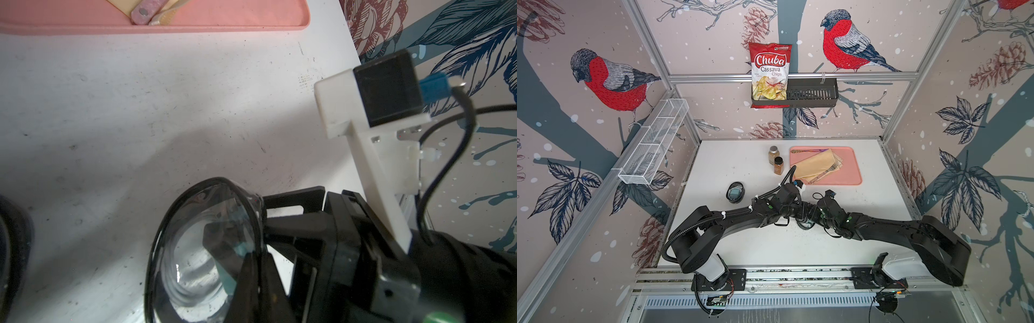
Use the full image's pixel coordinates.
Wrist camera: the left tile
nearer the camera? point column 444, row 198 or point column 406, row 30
point column 406, row 30
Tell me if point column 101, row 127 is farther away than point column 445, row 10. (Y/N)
N
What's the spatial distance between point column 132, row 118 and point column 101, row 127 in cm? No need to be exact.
2 cm
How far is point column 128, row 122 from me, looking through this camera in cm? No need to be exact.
15 cm
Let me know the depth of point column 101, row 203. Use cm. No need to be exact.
13 cm
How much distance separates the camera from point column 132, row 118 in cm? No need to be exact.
15 cm
